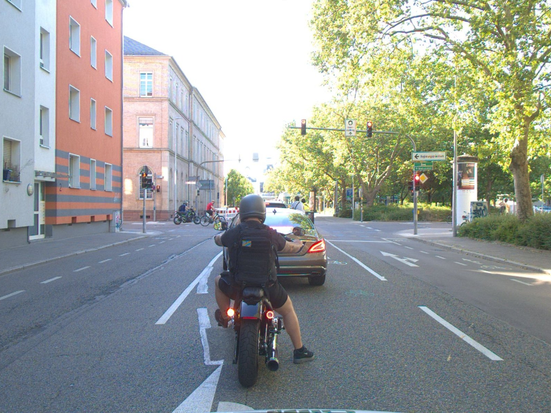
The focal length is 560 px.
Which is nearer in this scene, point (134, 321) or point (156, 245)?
point (134, 321)

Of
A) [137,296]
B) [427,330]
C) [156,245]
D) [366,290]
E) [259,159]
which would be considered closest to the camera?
[427,330]

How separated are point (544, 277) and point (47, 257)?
13.1 meters

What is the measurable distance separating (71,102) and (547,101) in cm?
1959

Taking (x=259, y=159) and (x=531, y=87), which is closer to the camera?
(x=531, y=87)

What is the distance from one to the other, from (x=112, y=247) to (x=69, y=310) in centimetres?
1243

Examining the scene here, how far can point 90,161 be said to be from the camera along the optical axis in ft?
85.1

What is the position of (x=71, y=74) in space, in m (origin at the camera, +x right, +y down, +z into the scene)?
(-8.56, -5.28, 23.35)

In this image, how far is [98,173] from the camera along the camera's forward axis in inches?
1066

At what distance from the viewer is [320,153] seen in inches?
2743

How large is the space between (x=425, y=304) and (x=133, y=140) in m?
42.7

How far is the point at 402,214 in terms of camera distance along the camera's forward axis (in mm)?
52599

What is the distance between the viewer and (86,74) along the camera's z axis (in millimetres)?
25341

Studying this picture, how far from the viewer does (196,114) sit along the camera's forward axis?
64.5m

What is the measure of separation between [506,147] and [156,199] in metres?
31.6

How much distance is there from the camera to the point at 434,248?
70.2ft

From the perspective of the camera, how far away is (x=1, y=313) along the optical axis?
8208 mm

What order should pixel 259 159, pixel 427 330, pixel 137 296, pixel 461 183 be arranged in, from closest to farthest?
1. pixel 427 330
2. pixel 137 296
3. pixel 461 183
4. pixel 259 159

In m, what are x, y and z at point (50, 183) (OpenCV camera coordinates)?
(-8.86, -0.87, 21.99)

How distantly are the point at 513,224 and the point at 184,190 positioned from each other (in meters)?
40.9

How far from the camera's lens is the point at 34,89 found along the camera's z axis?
1982 centimetres

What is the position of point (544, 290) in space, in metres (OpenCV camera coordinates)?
(5.13, 1.53, 10.55)

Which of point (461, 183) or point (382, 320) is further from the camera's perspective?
point (461, 183)
